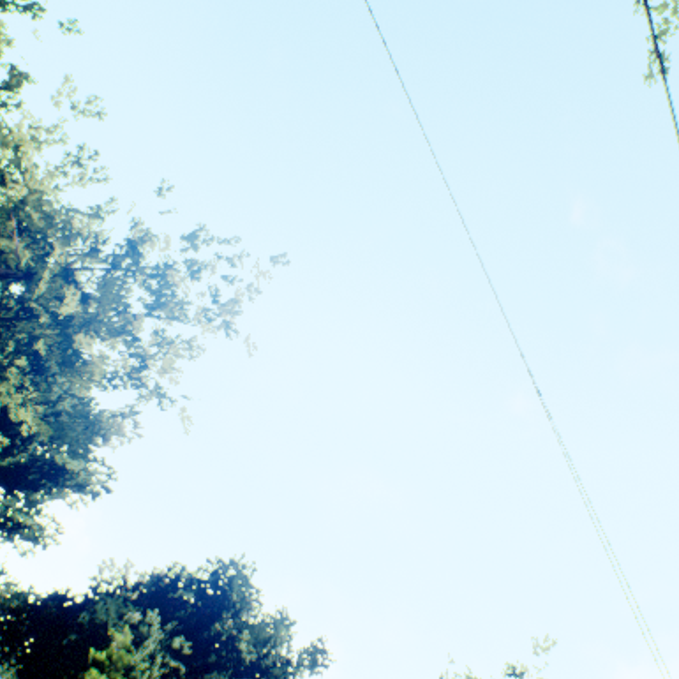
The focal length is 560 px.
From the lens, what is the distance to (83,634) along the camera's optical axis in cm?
5104

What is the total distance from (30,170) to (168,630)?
163ft

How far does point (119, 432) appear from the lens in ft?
191

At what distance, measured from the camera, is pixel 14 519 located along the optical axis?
50.3m

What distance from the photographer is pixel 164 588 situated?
2421 inches

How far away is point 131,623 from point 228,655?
35.4 feet

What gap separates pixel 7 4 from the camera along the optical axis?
647 inches

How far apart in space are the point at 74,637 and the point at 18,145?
4767cm

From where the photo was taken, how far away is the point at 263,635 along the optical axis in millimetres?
61891

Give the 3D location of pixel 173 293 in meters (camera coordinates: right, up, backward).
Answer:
(-5.87, 1.54, -20.59)

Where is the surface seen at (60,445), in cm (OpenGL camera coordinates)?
(-2583, -1011, -5347)

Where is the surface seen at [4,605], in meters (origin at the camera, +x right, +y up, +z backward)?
(-34.18, -27.53, -58.21)

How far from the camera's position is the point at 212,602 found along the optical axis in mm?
62778

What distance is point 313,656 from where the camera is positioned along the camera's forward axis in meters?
61.0

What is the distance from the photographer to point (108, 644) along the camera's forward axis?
47050mm
